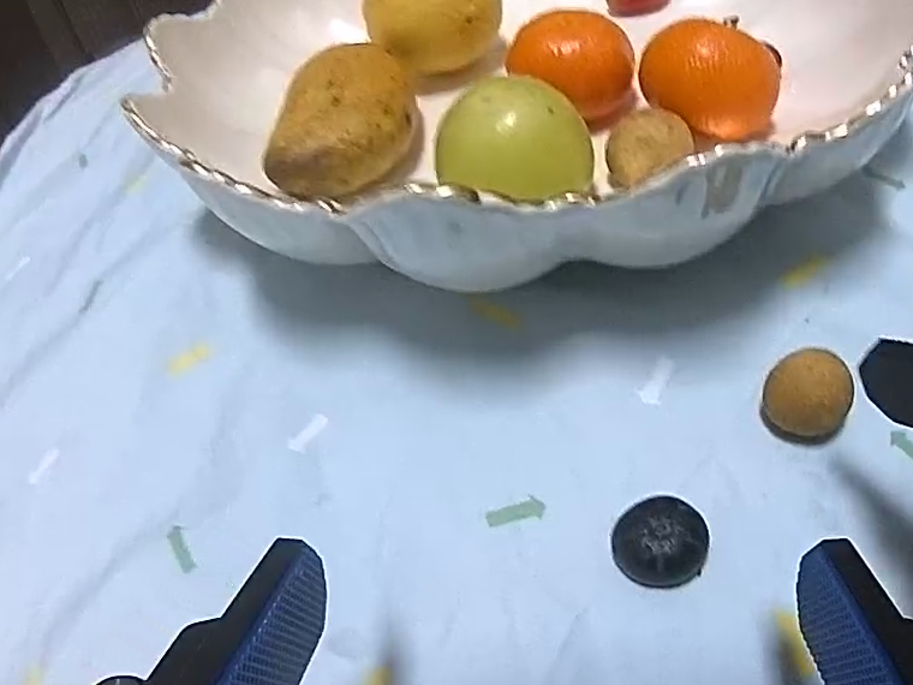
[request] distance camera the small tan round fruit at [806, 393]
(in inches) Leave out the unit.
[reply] 6.7
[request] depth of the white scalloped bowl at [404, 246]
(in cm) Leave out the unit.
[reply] 16.1
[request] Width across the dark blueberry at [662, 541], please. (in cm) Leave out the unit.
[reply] 2.2
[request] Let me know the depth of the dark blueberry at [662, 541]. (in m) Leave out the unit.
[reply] 0.156
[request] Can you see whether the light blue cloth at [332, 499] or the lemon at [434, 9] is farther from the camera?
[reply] lemon
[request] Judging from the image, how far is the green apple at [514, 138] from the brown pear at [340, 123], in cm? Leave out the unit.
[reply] 6.2
